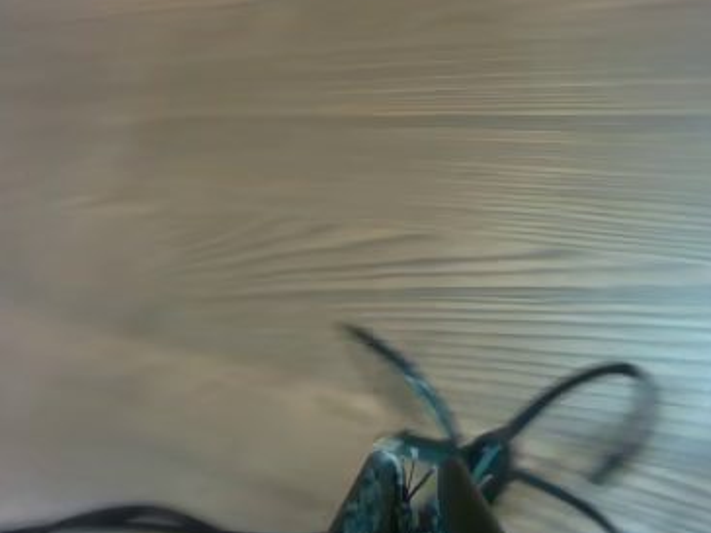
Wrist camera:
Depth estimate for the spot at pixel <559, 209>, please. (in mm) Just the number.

404

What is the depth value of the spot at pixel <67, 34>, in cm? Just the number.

76.9

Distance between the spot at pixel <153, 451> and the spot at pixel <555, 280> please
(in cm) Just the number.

34.8

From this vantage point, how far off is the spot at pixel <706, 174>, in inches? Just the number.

14.2

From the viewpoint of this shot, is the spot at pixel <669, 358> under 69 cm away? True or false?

true

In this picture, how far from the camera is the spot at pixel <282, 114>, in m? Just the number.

0.557

